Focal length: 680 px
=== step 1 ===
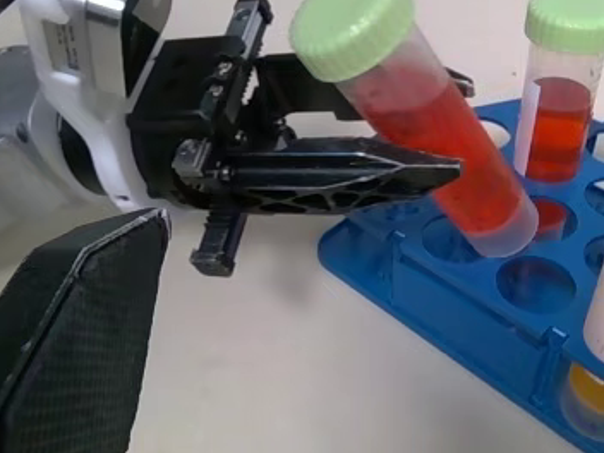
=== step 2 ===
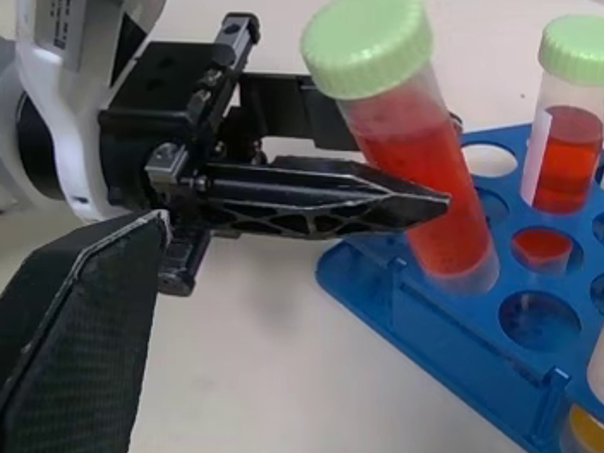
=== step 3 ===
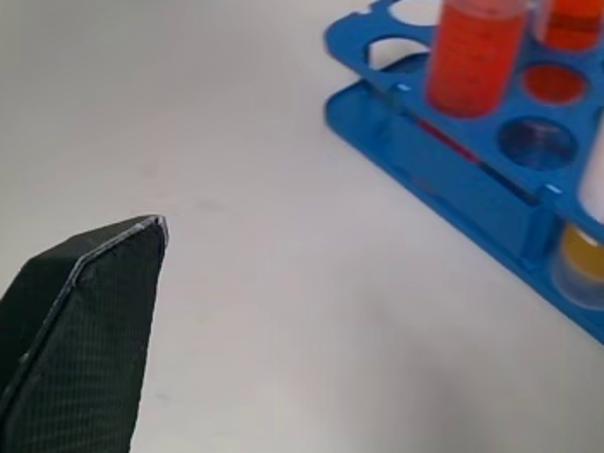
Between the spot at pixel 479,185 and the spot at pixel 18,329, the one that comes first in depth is the spot at pixel 18,329.
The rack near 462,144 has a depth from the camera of 231 mm.
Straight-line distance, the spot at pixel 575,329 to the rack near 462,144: 75 mm.
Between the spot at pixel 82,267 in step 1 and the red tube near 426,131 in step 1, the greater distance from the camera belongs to the red tube near 426,131 in step 1.
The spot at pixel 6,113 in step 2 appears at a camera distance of 224 mm.
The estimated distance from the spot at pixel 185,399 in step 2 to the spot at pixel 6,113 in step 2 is 123 mm.
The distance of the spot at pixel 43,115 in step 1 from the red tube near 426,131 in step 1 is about 134 mm.
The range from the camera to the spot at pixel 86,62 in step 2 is 182 mm.
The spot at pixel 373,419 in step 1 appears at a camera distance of 254 mm.
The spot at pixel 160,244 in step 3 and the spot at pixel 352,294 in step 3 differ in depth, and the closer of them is the spot at pixel 160,244 in step 3.
